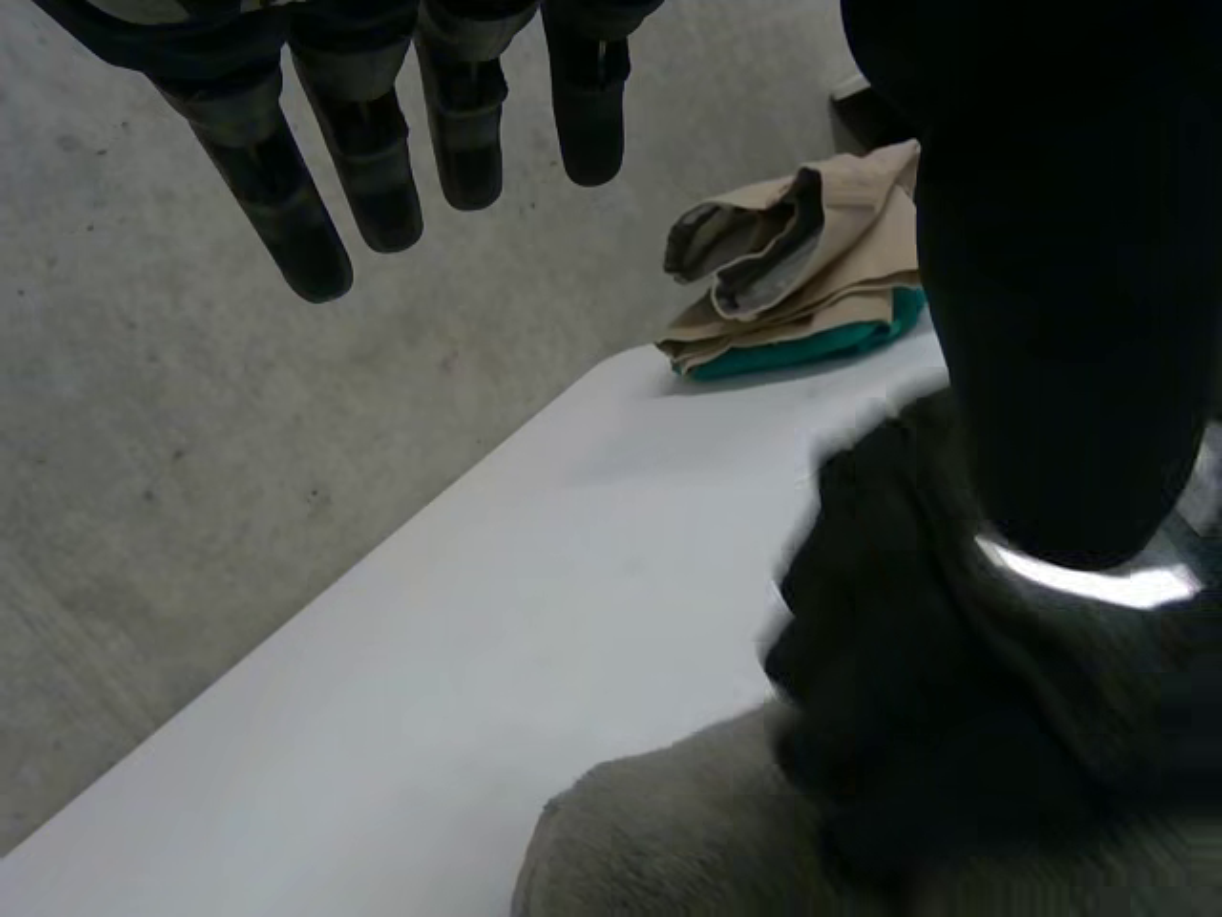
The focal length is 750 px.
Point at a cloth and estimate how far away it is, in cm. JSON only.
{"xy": [808, 253], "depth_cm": 54.6}
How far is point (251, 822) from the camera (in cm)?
39.9
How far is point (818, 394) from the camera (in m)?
0.564
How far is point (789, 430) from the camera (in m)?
0.533
